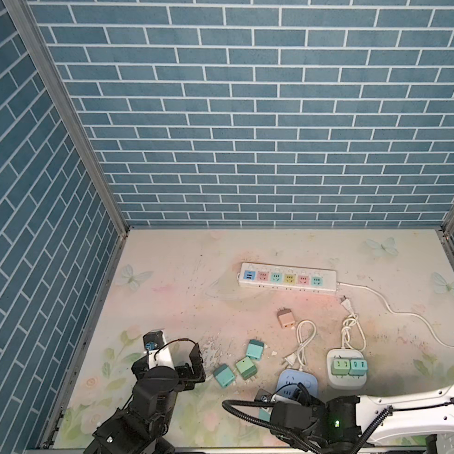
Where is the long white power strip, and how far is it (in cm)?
(250, 275), 106.5 cm
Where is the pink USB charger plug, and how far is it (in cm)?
(286, 317), 98.5 cm
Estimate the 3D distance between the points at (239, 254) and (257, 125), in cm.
41.6
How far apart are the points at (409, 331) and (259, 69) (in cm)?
81.3
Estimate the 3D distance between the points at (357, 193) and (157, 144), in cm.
65.5
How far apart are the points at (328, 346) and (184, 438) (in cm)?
42.6
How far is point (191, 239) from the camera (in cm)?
122.5
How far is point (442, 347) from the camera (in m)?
0.95
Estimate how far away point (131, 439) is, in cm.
55.0
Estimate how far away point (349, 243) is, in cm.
120.7
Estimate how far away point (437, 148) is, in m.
1.03
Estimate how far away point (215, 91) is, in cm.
89.6
